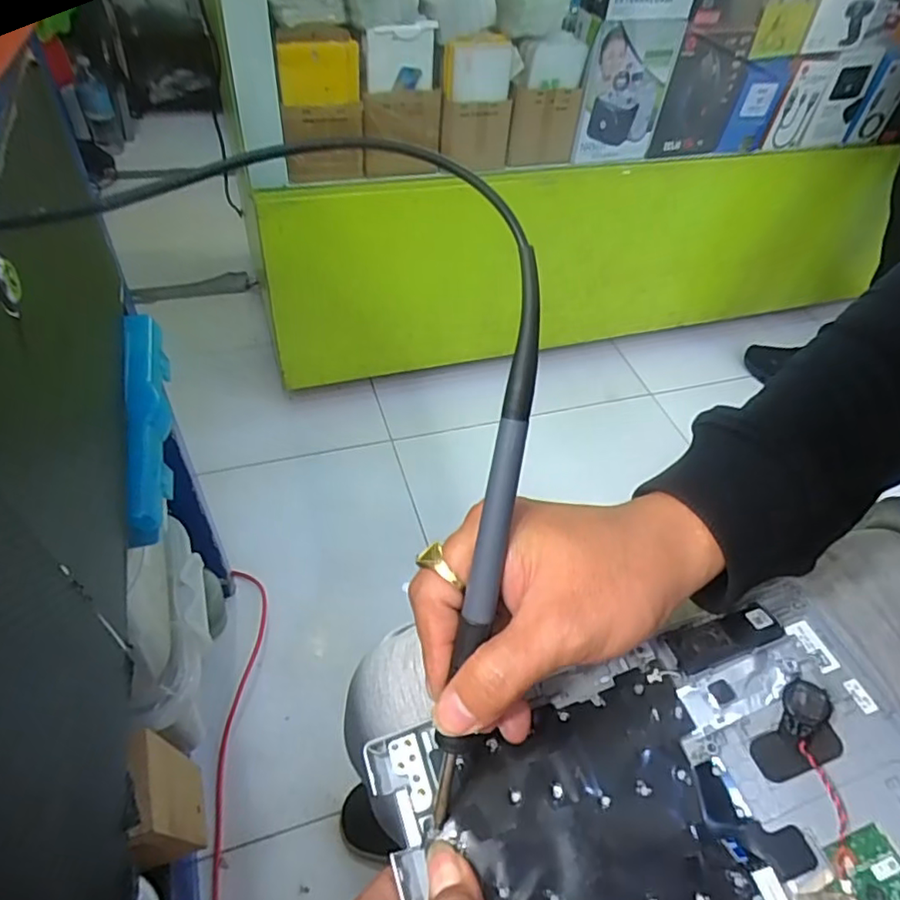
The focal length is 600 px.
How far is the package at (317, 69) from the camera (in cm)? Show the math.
Opposite edges: (278, 73), (359, 73)
Actual size ≈ 10.8 cm
Apparent size = 359 - 278 = 81 px
Distance from the camera = focal length * actual size / apparent size = 600 * 10.8 / 81 = 80.0 cm
